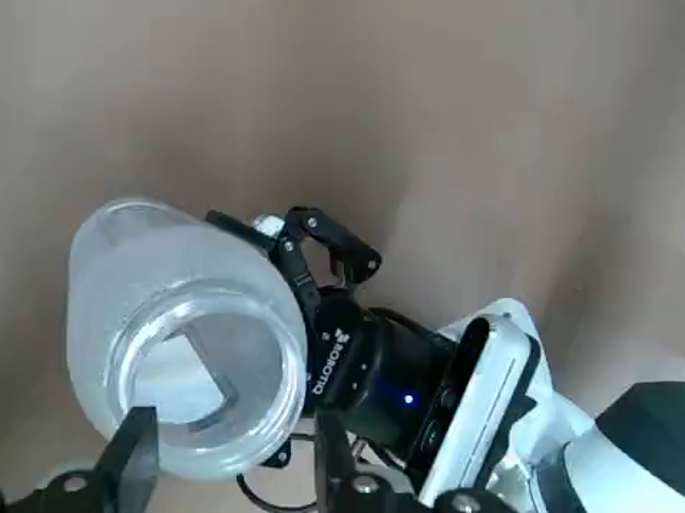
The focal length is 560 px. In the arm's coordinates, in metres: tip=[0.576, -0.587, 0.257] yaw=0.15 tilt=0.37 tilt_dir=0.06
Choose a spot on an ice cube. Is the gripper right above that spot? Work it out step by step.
Ice cube: pixel (182, 380)
Going straight down, the gripper lands at: (209, 391)
Offset right in the picture ≈ -0.008 m
Offset up in the picture ≈ 0.004 m
Picture right, in the arm's axes = (cos(yaw), sin(yaw)) = (cos(0.15), sin(0.15)) = (0.989, 0.149)
Picture up, in the arm's axes = (-sin(yaw), cos(yaw)) = (-0.149, 0.989)
Move = offset right × picture right + offset up × picture up = -0.008 × (0.989, 0.149) + 0.004 × (-0.149, 0.989) = (-0.009, 0.003) m
Goal = tip + move = (0.576, -0.587) + (-0.009, 0.003) = (0.567, -0.584) m
Distance to move = √((-0.009)² + 0.003²) = 0.009 m
Lined up (within 0.02 m)? 0.009 < 0.02, so yes
